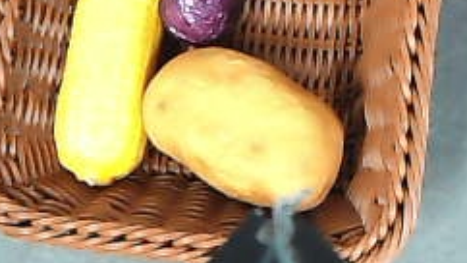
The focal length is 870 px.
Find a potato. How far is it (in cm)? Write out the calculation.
Pixel: (244, 128)
Edge pixels: (158, 69), (331, 185)
Size in the image = √((331 − 158)² + (185 − 69)²) = 208 px
Actual size ≈ 8.8 cm
Distance = focal length × actual size ÷ size in the image = 870 × 8.8 ÷ 208 = 36.8 cm
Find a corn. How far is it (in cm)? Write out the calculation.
Pixel: (110, 43)
Edge pixels: (69, 33), (159, 46)
Size in the image = √((159 − 69)² + (46 − 33)²) = 91 px
Actual size ≈ 3.9 cm
Distance = focal length × actual size ÷ size in the image = 870 × 3.9 ÷ 91 = 37.3 cm
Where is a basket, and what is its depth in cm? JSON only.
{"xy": [421, 43], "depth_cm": 35.0}
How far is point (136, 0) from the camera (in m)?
0.385
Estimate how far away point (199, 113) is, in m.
0.351
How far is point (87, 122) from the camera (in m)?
0.373
